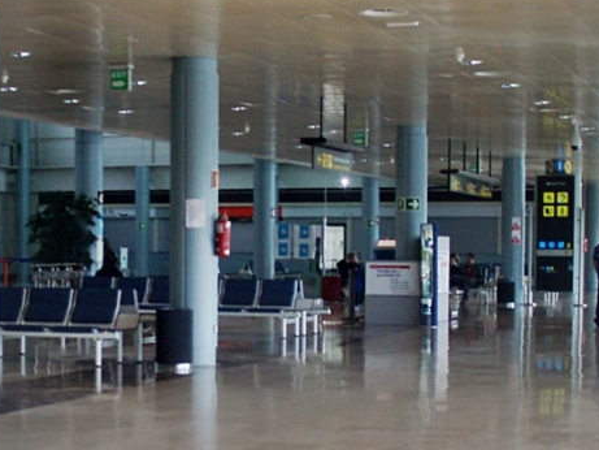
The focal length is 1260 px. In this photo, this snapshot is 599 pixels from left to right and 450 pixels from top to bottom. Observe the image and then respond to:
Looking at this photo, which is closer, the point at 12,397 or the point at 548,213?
the point at 12,397

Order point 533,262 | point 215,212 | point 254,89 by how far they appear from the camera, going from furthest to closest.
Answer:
point 533,262 > point 254,89 > point 215,212

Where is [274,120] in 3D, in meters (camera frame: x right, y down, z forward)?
(-0.47, -1.96, 23.88)

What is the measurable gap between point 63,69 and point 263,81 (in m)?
2.96

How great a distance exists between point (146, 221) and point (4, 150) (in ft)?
18.2

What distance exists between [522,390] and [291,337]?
8.06 m

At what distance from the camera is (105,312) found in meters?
15.1

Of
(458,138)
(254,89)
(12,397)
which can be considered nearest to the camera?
(12,397)

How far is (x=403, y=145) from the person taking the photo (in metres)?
24.7

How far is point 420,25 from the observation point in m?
13.4

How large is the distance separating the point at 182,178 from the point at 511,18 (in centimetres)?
448

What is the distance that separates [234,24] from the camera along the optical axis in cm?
1319

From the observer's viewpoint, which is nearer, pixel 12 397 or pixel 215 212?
pixel 12 397

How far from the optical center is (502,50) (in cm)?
1524

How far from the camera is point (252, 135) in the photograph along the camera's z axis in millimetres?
27540

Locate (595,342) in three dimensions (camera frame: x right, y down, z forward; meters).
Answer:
(4.51, 1.81, 19.73)

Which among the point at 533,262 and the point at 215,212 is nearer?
the point at 215,212

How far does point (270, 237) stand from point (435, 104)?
16.7m

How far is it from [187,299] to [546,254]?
59.6ft

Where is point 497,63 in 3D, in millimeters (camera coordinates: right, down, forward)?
(2475, -2033, 16341)

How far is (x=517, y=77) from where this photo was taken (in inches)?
698

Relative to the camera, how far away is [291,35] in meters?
14.0

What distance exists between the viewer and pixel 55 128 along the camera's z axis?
46666mm
